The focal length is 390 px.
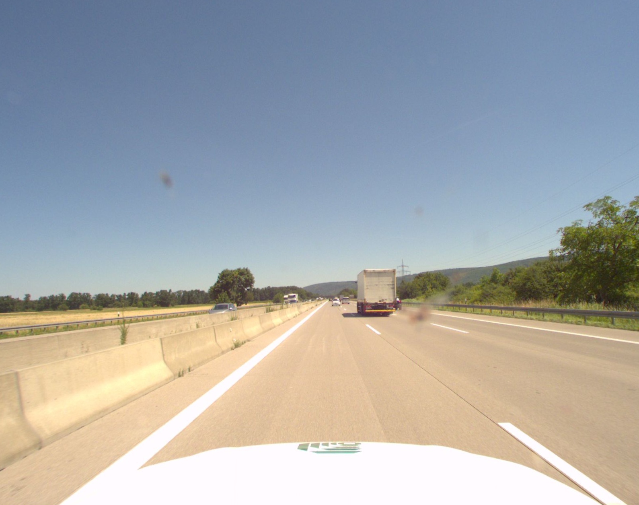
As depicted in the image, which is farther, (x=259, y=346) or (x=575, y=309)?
(x=575, y=309)

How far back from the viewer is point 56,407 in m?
4.50

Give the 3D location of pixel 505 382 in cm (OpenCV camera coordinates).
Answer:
(327, 226, 661)

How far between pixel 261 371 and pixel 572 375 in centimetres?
608

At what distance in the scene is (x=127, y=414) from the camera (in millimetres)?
5146

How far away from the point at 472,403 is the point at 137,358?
17.8 feet

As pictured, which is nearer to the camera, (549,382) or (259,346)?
(549,382)

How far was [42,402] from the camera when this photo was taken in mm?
4346

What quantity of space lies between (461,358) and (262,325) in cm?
1094

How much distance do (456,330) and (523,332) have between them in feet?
8.66

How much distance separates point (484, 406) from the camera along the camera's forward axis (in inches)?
204

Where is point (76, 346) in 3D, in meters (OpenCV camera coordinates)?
(-5.33, 2.05, 8.44)

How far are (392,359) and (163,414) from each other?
580 cm

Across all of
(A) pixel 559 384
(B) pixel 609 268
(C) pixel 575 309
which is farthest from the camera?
(B) pixel 609 268

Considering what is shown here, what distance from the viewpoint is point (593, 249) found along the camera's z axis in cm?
3079

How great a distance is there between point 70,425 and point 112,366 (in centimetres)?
142

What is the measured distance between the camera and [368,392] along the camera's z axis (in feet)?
20.0

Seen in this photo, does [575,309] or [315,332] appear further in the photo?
[575,309]

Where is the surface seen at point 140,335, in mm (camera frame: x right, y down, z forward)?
(-5225, 2412, 11244)

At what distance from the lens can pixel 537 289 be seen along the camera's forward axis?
43302mm

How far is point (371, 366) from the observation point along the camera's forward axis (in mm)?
8513

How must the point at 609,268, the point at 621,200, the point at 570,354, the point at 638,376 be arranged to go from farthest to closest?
the point at 609,268 → the point at 621,200 → the point at 570,354 → the point at 638,376

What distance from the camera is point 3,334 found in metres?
29.6
